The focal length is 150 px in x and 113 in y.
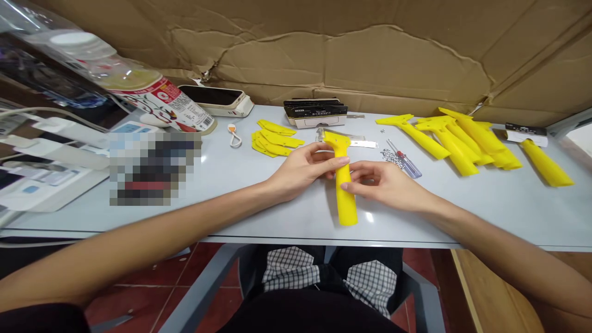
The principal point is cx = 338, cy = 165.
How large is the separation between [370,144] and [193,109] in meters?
0.352

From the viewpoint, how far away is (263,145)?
1.002ft

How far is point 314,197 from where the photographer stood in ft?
0.850

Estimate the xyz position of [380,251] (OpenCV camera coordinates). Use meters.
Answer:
(0.128, 0.352, 0.455)

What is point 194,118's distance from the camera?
283 mm

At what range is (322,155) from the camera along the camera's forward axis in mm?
263

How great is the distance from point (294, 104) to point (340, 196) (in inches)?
9.68

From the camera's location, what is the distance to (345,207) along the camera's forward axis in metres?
0.219

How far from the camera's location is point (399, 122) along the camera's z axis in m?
0.366

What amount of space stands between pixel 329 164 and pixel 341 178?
3.9 centimetres

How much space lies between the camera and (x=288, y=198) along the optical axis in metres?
0.219

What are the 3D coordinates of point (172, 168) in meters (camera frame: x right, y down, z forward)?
(-0.316, 0.010, 0.282)

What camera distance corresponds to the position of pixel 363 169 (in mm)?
237

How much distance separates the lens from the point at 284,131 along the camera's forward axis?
1.086 feet

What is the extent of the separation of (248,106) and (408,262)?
1.336 m

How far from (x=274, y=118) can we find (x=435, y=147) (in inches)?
14.75

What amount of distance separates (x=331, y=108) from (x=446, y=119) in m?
0.281

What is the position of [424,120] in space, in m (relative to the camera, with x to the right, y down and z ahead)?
(0.204, -0.142, 0.356)
